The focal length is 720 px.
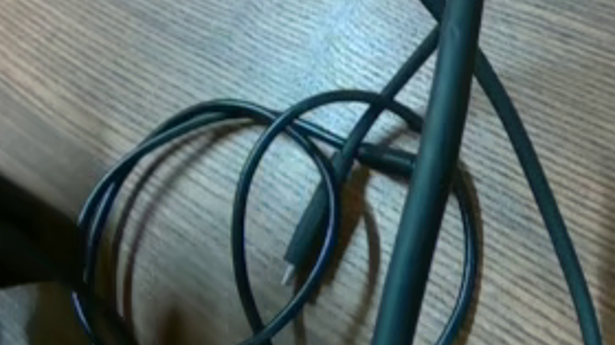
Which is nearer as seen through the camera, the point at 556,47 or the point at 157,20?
the point at 556,47

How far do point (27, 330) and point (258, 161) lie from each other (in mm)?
101

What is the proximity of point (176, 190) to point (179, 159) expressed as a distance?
1.1 centimetres

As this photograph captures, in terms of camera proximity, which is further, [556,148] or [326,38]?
[326,38]

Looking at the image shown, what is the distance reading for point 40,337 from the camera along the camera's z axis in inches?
9.53

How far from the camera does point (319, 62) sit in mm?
226

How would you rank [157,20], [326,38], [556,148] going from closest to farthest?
[556,148], [326,38], [157,20]

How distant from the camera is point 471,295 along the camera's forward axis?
0.18 metres

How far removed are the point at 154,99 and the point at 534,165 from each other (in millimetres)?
135

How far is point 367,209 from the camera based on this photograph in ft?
0.66

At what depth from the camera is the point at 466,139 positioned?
0.641ft

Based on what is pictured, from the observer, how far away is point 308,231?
206 mm

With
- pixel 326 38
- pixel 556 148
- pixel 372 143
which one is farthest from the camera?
pixel 326 38

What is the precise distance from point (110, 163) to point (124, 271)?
40mm

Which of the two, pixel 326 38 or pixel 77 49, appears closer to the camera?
pixel 326 38

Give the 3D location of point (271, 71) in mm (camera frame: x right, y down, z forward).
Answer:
(-11, -32, 234)

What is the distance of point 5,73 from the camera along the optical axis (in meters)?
0.29

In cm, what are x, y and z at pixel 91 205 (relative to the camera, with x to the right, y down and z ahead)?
(-7.3, 1.2, 24.7)

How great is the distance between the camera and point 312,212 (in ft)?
0.68

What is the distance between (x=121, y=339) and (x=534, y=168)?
137 mm

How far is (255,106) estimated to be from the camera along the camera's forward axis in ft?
0.75

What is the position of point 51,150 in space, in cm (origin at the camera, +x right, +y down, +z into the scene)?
(-9.3, -0.8, 26.8)

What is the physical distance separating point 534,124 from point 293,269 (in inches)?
3.11
